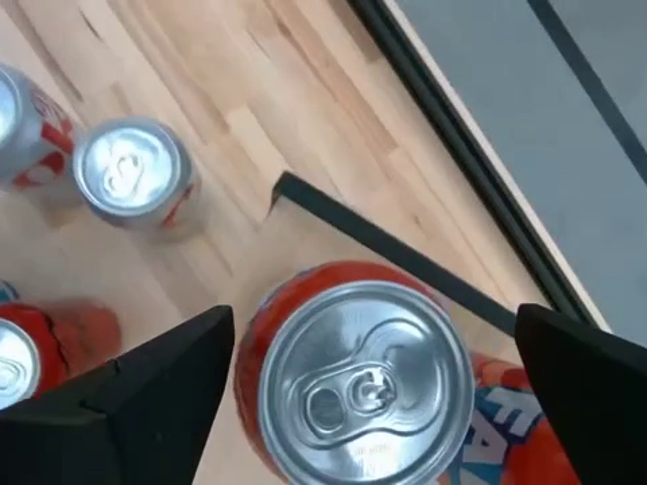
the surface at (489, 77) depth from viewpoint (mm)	1397
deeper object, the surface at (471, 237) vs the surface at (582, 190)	surface at (582, 190)
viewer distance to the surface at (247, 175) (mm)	373
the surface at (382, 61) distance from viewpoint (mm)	403
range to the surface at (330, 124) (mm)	389
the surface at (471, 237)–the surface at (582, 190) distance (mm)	1248
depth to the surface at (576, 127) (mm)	1425
